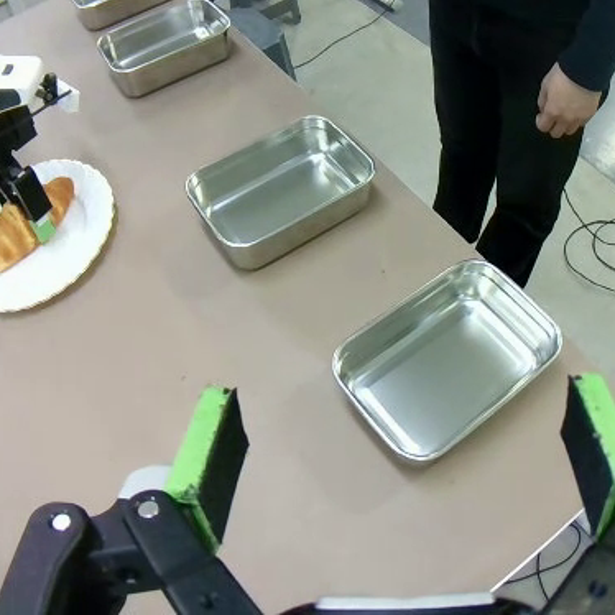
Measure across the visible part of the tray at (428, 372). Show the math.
True size ≈ 18.3 cm
Opposite edges: (368, 419), (521, 292)
Size in pixels = √((521 - 368)² + (419 - 292)²) = 199 px
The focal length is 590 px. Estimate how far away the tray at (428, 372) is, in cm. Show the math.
Distance = focal length · true size / size in pixels = 590 · 18.3 / 199 = 54.3 cm
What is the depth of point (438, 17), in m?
1.03
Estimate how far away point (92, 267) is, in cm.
60.8
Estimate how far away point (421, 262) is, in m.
0.62
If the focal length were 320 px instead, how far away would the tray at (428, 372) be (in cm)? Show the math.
Distance = focal length · true size / size in pixels = 320 · 18.3 / 199 = 29.4 cm
